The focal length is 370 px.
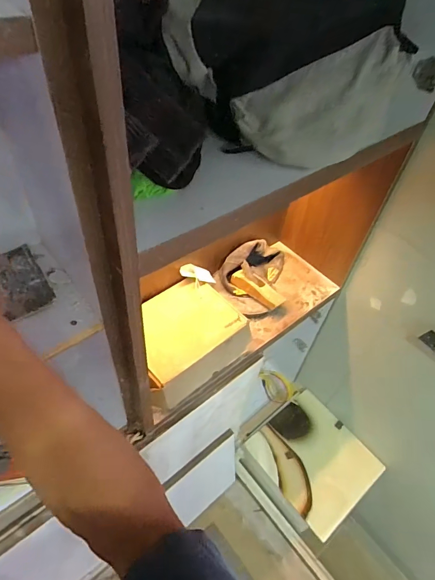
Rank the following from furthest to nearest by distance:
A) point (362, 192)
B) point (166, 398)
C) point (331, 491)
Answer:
point (331, 491)
point (362, 192)
point (166, 398)

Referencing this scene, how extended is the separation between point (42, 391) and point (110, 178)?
0.606 ft

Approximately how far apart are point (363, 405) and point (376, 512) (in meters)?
0.608

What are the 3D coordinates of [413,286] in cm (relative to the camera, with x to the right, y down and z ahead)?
(48.0, -0.8, 91.1)

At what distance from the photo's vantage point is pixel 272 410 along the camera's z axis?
1.479 m

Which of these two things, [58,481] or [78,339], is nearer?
[58,481]

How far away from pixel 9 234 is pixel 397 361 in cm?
104.4

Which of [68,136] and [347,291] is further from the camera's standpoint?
[347,291]

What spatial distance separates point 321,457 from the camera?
139.9 cm

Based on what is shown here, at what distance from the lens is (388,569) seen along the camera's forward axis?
5.284 feet

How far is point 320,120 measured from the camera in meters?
0.504

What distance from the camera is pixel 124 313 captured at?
483mm

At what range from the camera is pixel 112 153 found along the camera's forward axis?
311 mm

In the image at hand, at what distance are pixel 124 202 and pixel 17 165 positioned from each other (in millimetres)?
275

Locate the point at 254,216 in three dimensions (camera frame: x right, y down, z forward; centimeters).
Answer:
(5.4, -10.6, 53.6)

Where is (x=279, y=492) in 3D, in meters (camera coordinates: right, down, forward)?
(0.224, 0.734, 1.347)

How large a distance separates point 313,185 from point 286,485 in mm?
1093

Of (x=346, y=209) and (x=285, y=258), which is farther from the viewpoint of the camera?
(x=285, y=258)

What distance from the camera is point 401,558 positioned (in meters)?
1.577

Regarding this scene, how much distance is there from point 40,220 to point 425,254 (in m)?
0.829

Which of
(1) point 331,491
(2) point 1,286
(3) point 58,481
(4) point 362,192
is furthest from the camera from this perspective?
(1) point 331,491

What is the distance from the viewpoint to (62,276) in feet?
1.828

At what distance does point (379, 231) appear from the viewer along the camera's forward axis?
3.213 feet
